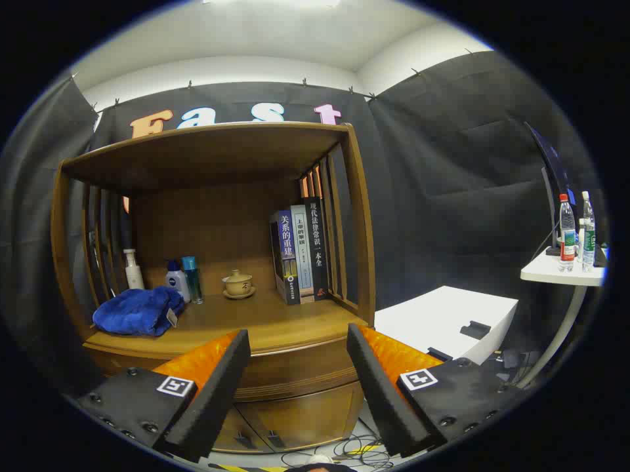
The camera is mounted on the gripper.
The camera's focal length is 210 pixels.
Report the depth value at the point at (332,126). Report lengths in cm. 32.9 cm
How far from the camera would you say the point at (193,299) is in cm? 50.7 cm
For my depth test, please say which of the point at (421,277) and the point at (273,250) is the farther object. the point at (421,277)
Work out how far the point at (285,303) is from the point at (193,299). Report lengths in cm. 26.6 cm
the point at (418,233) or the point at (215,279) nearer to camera the point at (215,279)
